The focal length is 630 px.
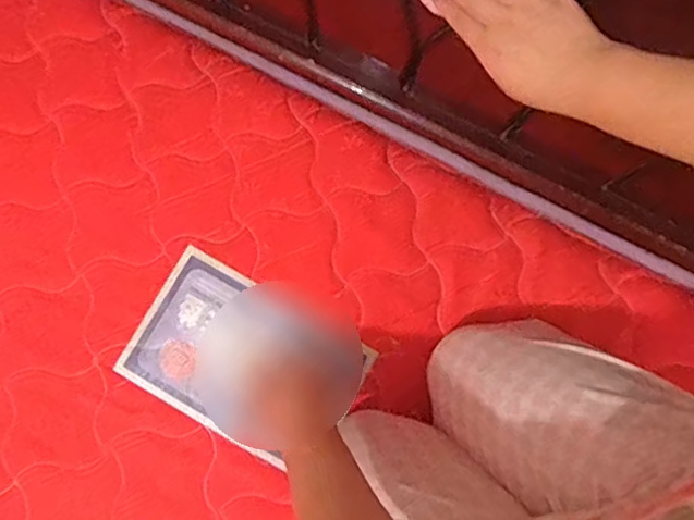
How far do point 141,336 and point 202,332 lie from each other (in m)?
0.075

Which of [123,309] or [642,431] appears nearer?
[642,431]

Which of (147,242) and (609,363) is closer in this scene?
(609,363)

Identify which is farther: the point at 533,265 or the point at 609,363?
the point at 533,265

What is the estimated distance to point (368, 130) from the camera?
0.815 metres

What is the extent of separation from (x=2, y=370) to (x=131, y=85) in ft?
1.296

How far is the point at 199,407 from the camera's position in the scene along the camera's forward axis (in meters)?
0.761

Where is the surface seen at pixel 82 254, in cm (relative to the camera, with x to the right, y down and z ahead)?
(-34.0, -0.8, 78.7)

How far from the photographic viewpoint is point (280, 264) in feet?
2.588

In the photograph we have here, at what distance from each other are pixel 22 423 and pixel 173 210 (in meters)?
0.308

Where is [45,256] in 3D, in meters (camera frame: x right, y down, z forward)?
(-0.387, -0.005, 0.784)

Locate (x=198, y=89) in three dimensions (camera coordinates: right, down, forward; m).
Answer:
(-0.198, -0.228, 0.811)

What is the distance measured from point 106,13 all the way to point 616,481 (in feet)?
2.648

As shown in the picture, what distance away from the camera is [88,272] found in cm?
78.3

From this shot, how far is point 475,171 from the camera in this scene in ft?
2.641

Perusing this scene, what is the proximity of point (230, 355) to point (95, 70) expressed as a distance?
42.4cm

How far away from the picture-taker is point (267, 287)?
0.785m

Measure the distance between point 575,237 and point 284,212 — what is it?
0.366 meters

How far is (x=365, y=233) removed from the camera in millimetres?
804

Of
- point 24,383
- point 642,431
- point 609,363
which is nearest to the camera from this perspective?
point 642,431

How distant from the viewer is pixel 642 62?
432mm

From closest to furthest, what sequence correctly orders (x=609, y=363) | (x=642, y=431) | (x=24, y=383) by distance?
(x=642, y=431)
(x=609, y=363)
(x=24, y=383)

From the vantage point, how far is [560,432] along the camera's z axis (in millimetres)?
603
